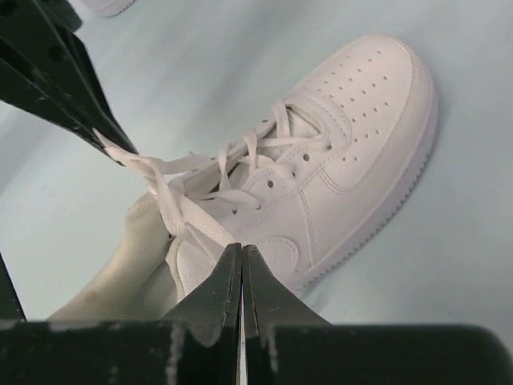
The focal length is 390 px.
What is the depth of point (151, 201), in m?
0.204
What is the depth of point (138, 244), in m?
0.230
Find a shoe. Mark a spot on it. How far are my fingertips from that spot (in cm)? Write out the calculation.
Where the fingertips would meet: at (242, 251), depth ≈ 14.9 cm
Shoe: at (315, 179), depth ≈ 22.3 cm
Forward = object depth - fingertip depth = 22.3 - 14.9 = 7.4 cm
Right of the fingertips ≈ 4.1 cm
Down from the fingertips ≈ -3.3 cm
Total distance = √(forward² + right² + down²) = √(7.4² + 4.1² + (-3.3)²) = 9.1 cm
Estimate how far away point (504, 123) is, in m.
0.239
